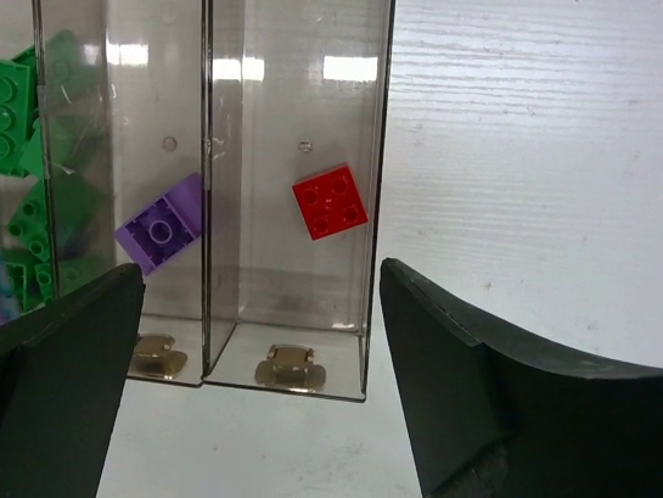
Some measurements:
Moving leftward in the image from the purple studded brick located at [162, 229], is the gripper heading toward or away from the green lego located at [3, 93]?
toward

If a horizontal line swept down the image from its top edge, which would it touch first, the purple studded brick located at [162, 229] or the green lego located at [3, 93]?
the green lego

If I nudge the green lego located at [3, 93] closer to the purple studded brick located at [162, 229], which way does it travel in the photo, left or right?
right

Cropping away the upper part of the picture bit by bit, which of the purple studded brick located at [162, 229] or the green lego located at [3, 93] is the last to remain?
the purple studded brick

